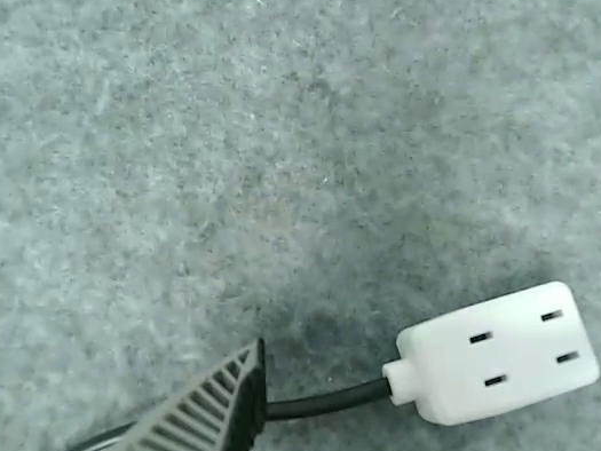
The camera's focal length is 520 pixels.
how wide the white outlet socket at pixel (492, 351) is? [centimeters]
Roughly 3.0 centimeters

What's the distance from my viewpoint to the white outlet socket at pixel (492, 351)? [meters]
Roughly 0.141 meters

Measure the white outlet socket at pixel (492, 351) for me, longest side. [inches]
Roughly 2.2 inches

